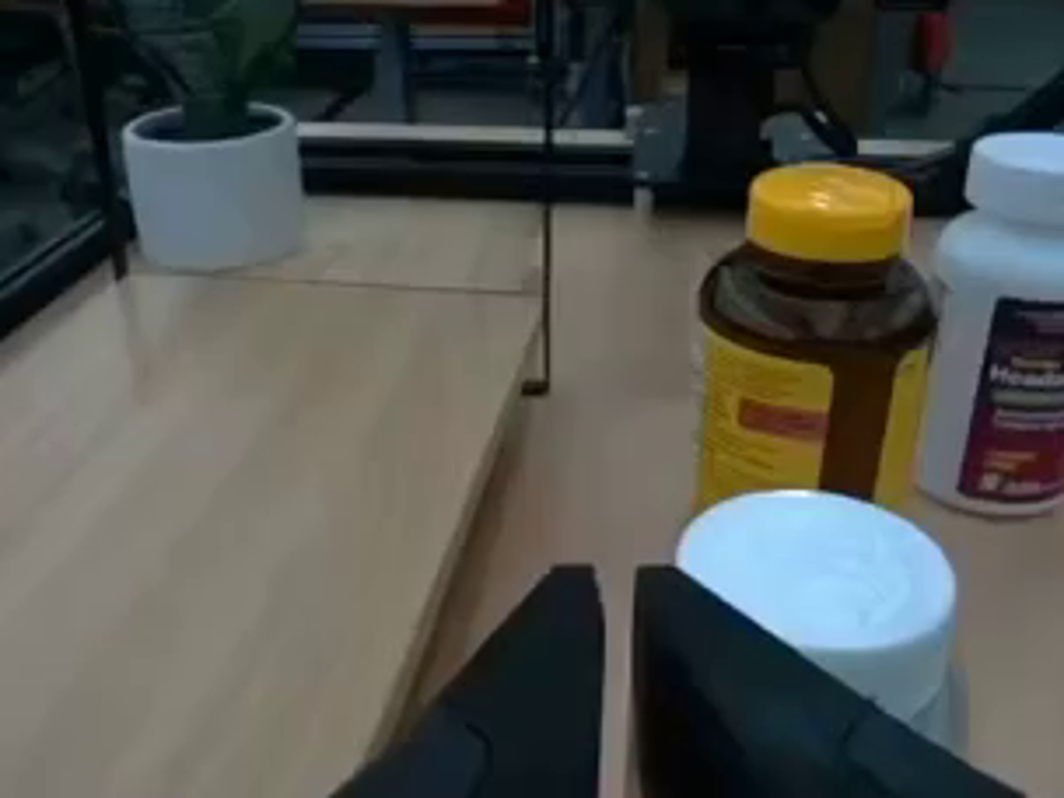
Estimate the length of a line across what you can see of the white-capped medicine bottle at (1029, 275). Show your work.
Real size: about 13.6 cm
Edges: (1013, 511), (1040, 134)
Size in pixels = sqrt((1040 - 1013)^2 + (511 - 134)^2) = 378 px
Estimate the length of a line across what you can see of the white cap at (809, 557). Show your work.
Real size: about 4.9 cm
Edges: (726, 502), (950, 651)
Size in pixels = sqrt((950 - 726)^2 + (651 - 502)^2) = 269 px
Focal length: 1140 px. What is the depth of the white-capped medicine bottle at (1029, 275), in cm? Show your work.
Depth = focal length * real size / size in pixels = 1140 * 13.6 / 378 = 41.0 cm
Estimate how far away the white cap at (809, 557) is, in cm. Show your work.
Depth = focal length * real size / size in pixels = 1140 * 4.9 / 269 = 20.8 cm
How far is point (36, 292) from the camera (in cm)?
60.9
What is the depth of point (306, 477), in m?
0.364
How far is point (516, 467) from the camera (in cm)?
46.2
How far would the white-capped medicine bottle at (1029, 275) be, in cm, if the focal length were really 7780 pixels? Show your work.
Depth = focal length * real size / size in pixels = 7780 * 13.6 / 378 = 279.9 cm
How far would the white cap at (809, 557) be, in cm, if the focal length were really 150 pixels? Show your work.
Depth = focal length * real size / size in pixels = 150 * 4.9 / 269 = 2.7 cm
